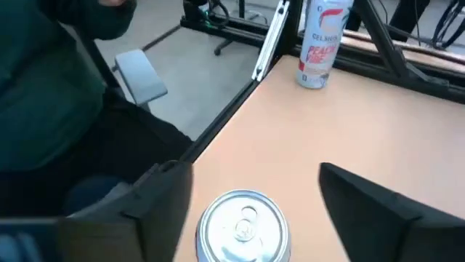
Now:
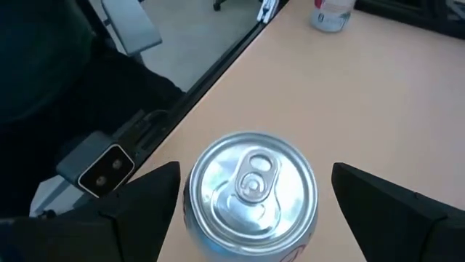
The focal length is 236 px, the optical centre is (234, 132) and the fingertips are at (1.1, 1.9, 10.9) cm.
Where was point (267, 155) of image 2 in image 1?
[253, 206]
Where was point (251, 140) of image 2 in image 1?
[242, 195]
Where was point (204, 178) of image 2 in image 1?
[210, 224]
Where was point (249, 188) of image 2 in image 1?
[241, 230]
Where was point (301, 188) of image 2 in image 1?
[277, 229]
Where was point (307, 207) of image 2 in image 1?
[281, 243]
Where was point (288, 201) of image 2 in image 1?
[268, 239]
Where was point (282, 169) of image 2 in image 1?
[263, 216]
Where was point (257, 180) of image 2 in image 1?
[246, 225]
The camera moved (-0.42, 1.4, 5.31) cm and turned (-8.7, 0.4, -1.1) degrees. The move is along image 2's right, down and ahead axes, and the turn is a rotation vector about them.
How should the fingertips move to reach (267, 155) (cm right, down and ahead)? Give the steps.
In image 1: (253, 206)
Lens distortion: small
With the camera's turn undone = (253, 206) rotated by (8.7, -0.4, 1.1) degrees = (250, 168)
Shift in x = 250 - 267 = -17 px
Pixels from centre = 250 - 234 = 16 px
Depth = (focal length · move right - pixels from centre · move ahead) / shift = (236 · (-0.42) - 16 · 5.31) / (-17) = (-99.12 - 84.96) / (-17) = -184.08 / (-17) = 10.8 cm
Right of the camera = (x - centre x) · depth / focal length = (267 - 234) · 10.8 / 236 = 1.5 cm
Down from the camera = (y - centre y) · depth / focal length = (155 - 132) · 10.8 / 236 = 1.1 cm
From the fingertips = (right, down, depth) - fingertips = (1.5, 1.1, 10.8) - (1.1, 1.9, 10.9) = (0.4, -0.8, -0.1) cm
Between the fingers? yes
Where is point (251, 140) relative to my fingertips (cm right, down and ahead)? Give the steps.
In image 1: (242, 195)
Lens distortion: small
With the camera's turn undone = (242, 195) rotated by (8.7, -0.4, 1.1) degrees = (239, 158)
Shift in y = 158 - 140 = 18 px
Pixels from centre = 158 - 132 = 26 px
Depth = (focal length · move down - pixels from centre · move ahead) / shift = (236 · 1.4 - 26 · 5.31) / 18 = (330.4 - 138.06) / 18 = 192.34 / 18 = 10.7 cm
Right of the camera = (x - centre x) · depth / focal length = (251 - 234) · 10.7 / 236 = 0.8 cm
Down from the camera = (y - centre y) · depth / focal length = (140 - 132) · 10.7 / 236 = 0.4 cm
From the fingertips = (right, down, depth) - fingertips = (0.8, 0.4, 10.7) - (1.1, 1.9, 10.9) = (-0.3, -1.5, -0.2) cm
Between the fingers? maybe
